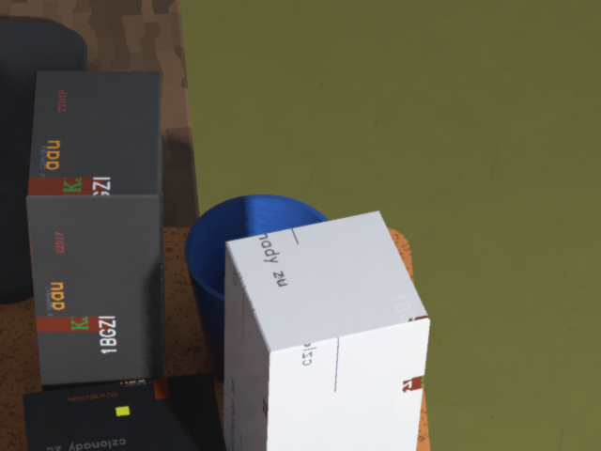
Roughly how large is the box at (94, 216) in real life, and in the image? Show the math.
True size ≈ 15.3 cm
Edges: (92, 70), (98, 384)
Apparent size = √((98 - 92)² + (384 - 70)²) = 314 px
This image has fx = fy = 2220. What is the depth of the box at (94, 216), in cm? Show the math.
Distance from the camera = focal length × true size / apparent size = 2220 × 15.3 / 314 = 108.2 cm
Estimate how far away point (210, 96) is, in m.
2.34
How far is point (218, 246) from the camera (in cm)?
113.0
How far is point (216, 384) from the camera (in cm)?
114.2
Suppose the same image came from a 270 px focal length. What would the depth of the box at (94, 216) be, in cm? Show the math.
Distance from the camera = focal length × true size / apparent size = 270 × 15.3 / 314 = 13.2 cm
